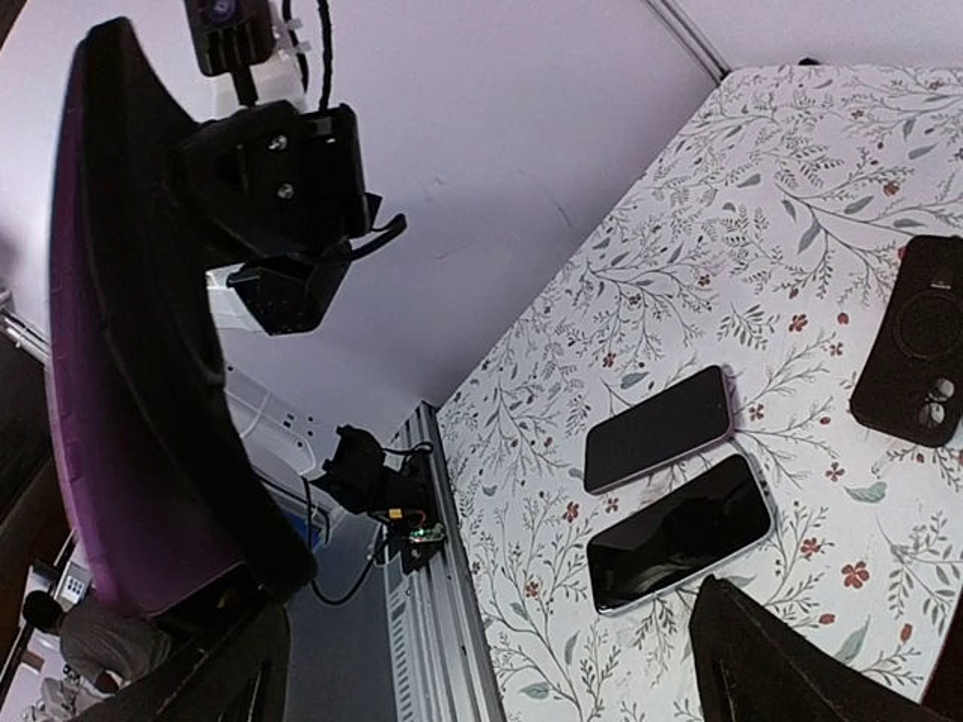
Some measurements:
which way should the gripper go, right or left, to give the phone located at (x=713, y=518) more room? left
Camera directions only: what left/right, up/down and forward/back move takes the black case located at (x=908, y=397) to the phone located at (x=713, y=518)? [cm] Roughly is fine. left by 10, then down by 8, then forward by 8
